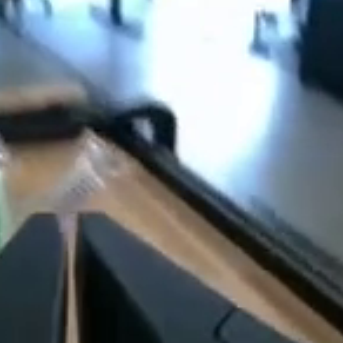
1. Is the spot at (271, 203) more remote from the camera than the spot at (36, 200)? Answer yes or no.
Yes.
2. As seen in the photo, which lies farther from the camera: the spot at (106, 71) or the spot at (184, 17)?
The spot at (184, 17).
3. How much distance separates the camera from the spot at (189, 106)?
Approximately 3.33 m.
4. What's nearer the camera in this picture, the spot at (254, 88) or the spot at (132, 5)?
The spot at (254, 88).
5. How far is the spot at (106, 71) located from the spot at (189, 106)?
Approximately 0.56 m.
